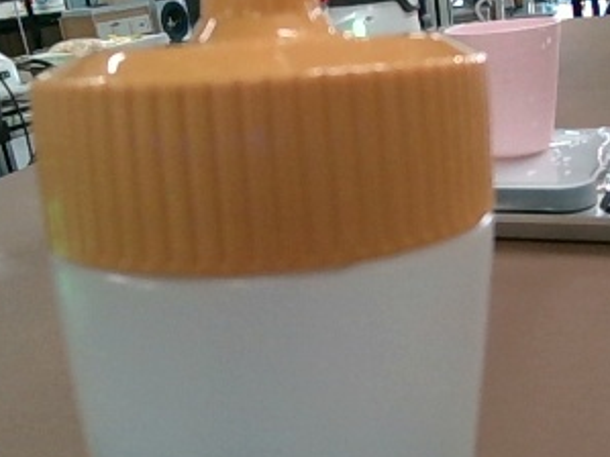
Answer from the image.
Q: Tell me the distance between the camera and point x=25, y=423. Reply in plain English.
A: Roughly 36.4 cm from the viewpoint.
Q: Need to know how much deeper point x=23, y=139 is than point x=411, y=413. Reply in plain English.
A: Roughly 151.9 cm.
Q: What's the distance to point x=372, y=431 from the camera position? Reply in plain English.
A: 7.2 cm.
Q: Need depth of point x=425, y=39 from the camera. Reply in plain English.
A: Around 7.1 cm.
Q: Estimate the true distance between point x=105, y=249 and point x=151, y=319. Reply in plain English.
A: Estimated: 0.7 cm.
